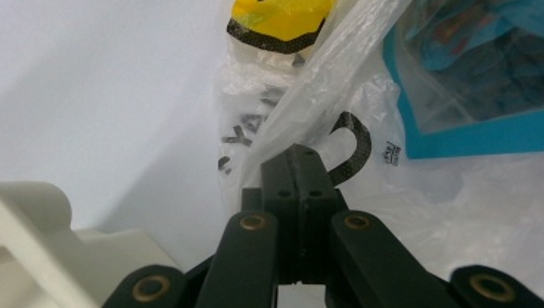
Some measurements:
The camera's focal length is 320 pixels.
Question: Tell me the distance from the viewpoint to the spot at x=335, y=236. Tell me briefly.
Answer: 0.071 m.

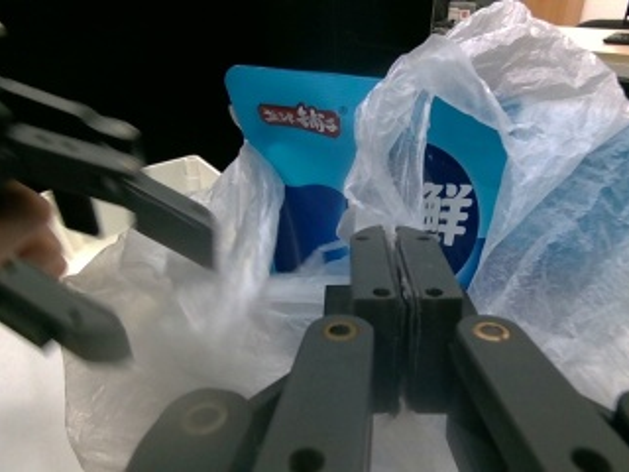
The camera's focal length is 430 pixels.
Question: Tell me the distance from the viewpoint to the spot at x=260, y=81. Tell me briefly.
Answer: 0.191 m.

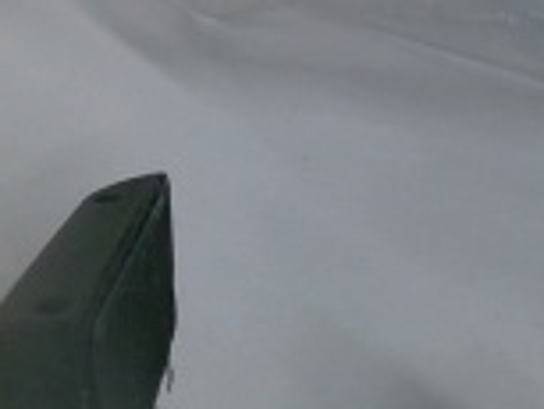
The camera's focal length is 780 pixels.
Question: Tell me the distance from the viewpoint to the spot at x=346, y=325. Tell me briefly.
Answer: 0.150 m.

